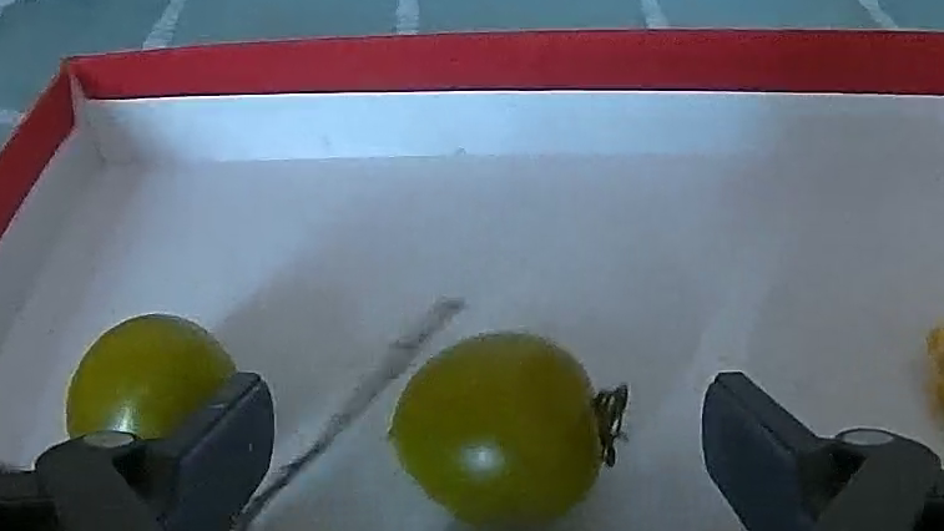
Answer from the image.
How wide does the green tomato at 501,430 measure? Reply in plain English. Close to 0.036 m.
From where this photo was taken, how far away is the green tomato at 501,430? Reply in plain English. I'd estimate 0.148 m.
